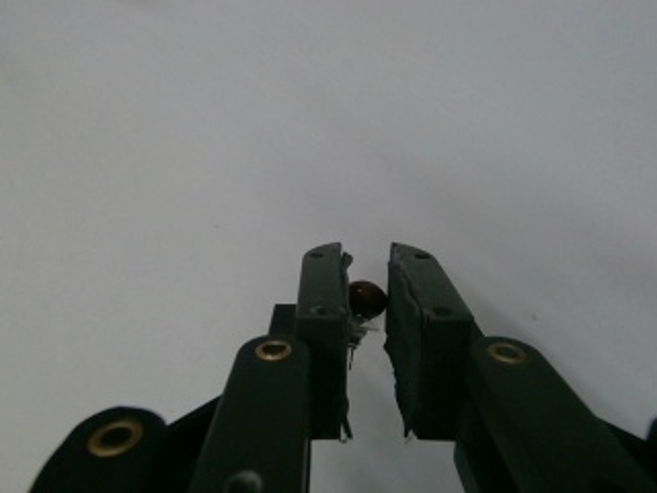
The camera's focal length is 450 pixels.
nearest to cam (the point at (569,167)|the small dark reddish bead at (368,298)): the small dark reddish bead at (368,298)
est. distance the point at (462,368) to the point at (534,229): 9 cm
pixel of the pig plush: pig plush not found
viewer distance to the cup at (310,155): not visible
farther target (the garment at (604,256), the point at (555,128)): no garment visible
